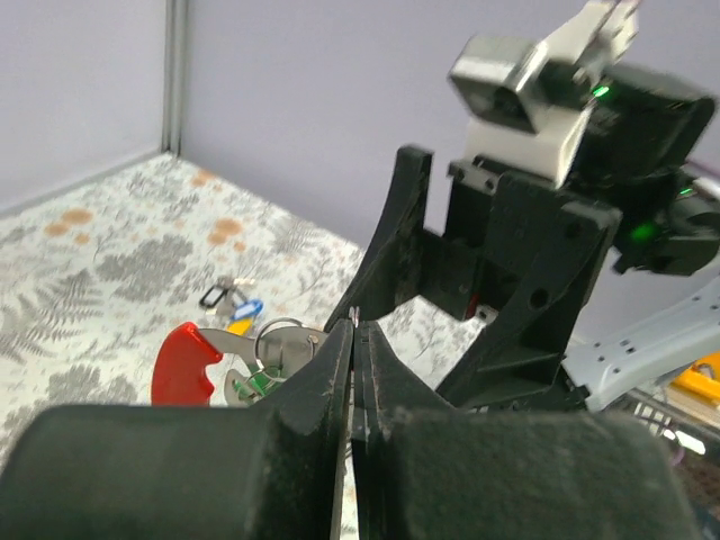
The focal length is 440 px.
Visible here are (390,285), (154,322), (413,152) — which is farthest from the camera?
(154,322)

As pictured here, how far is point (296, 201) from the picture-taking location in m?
0.876

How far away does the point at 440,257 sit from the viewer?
268 millimetres

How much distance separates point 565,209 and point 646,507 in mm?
178

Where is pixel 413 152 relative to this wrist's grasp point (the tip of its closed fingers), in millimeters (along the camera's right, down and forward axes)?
(32, -87, 94)

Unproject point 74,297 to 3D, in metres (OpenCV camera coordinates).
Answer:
(-0.361, 0.027, 0.543)

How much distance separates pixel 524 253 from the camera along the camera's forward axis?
21.9 centimetres

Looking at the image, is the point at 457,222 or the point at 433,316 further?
the point at 433,316

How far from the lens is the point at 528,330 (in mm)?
216

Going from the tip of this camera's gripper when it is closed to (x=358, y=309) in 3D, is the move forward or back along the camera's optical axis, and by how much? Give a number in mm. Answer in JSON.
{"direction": "forward", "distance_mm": 105}

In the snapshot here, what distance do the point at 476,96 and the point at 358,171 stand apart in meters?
0.600

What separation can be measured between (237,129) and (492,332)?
0.770 metres

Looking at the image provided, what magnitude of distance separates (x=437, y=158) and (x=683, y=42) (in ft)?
1.150

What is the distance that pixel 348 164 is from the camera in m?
0.797

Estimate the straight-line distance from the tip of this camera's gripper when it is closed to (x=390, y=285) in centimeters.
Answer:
12.2

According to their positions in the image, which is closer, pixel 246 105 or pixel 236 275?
pixel 236 275

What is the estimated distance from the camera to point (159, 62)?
0.782m

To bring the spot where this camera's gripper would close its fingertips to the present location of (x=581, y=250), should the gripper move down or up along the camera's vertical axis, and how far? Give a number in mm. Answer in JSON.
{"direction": "up", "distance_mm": 29}

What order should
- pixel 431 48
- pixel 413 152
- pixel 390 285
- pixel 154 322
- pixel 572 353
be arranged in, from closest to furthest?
pixel 413 152 → pixel 390 285 → pixel 572 353 → pixel 154 322 → pixel 431 48

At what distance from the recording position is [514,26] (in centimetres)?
60.1

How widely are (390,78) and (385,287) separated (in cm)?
53.7

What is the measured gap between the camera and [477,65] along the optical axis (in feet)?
0.654

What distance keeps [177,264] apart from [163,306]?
0.086 meters

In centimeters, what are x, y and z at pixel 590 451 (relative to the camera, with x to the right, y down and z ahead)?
(1.6, 1.3, 3.1)

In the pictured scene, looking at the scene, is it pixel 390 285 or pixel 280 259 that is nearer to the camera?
pixel 390 285

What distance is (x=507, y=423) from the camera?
0.033 metres

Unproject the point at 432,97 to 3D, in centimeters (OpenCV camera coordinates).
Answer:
(11.0, -28.1, 68.6)
